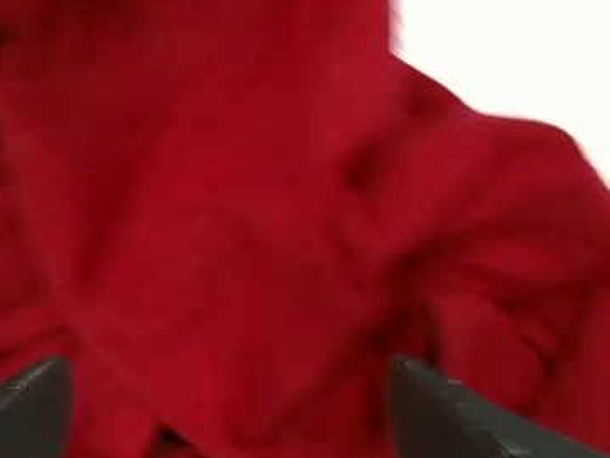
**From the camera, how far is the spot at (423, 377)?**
0.126 metres

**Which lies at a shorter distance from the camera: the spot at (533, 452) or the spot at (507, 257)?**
the spot at (533, 452)

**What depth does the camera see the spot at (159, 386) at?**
0.209 metres

